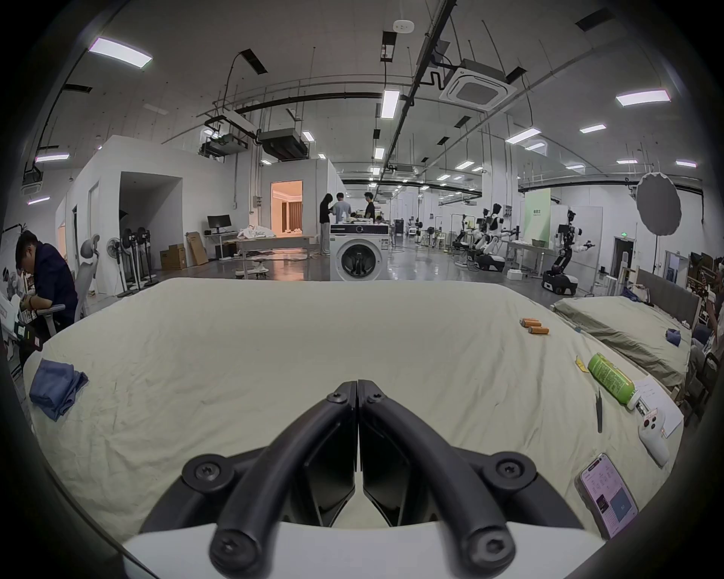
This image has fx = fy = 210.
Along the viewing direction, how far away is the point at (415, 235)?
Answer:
734.4 centimetres.
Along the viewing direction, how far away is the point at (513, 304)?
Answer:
73.3 centimetres.
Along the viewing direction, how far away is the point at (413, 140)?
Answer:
724.3 centimetres.
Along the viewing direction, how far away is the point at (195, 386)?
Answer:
29.6 centimetres.
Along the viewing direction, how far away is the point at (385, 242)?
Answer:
208.5 centimetres.
